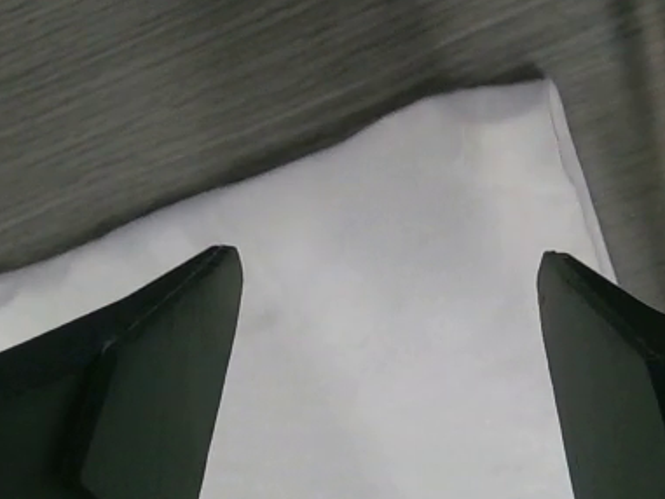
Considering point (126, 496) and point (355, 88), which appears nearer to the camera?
point (126, 496)

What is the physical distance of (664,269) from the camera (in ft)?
0.652

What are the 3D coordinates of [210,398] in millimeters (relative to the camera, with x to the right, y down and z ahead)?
(-22, 27, 133)

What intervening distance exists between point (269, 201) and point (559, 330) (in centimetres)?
10.0

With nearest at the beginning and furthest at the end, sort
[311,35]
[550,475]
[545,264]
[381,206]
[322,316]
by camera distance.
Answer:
1. [545,264]
2. [311,35]
3. [381,206]
4. [322,316]
5. [550,475]

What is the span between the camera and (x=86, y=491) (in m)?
0.083

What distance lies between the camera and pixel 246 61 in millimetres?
182

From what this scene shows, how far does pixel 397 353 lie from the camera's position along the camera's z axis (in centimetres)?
22.4

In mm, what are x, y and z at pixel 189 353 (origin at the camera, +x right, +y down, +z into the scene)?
(-24, 17, 119)

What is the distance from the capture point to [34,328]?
0.233 metres

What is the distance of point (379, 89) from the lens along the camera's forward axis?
0.594 feet

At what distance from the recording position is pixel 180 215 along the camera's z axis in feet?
0.679

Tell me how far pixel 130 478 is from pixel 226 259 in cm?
5.4

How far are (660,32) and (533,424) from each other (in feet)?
0.443

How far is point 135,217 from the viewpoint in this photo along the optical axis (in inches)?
8.25

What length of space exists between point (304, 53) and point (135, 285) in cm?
9.3

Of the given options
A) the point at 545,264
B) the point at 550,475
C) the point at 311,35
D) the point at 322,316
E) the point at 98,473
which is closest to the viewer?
the point at 98,473

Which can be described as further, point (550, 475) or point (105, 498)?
point (550, 475)

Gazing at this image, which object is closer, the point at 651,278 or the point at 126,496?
the point at 126,496

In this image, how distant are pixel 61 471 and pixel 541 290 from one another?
10.1 cm

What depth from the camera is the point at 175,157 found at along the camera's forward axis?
0.198 m

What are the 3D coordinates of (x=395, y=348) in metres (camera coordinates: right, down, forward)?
(0.020, 0.031, 0.223)

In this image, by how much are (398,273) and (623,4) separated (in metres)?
0.099
